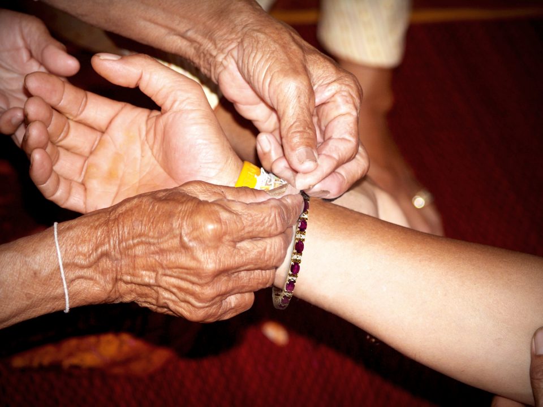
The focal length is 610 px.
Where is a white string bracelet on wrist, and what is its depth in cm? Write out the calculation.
Position in the image: (61, 268)
Edge pixels: (55, 222), (67, 311)
Size in pixels = sqrt((67 - 55)^2 + (311 - 222)^2) = 90 px
True size ≈ 6.0 cm
Depth = focal length * true size / size in pixels = 610 * 6.0 / 90 = 40.7 cm
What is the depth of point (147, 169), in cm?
50.7
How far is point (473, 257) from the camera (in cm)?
44.6
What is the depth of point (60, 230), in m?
0.411
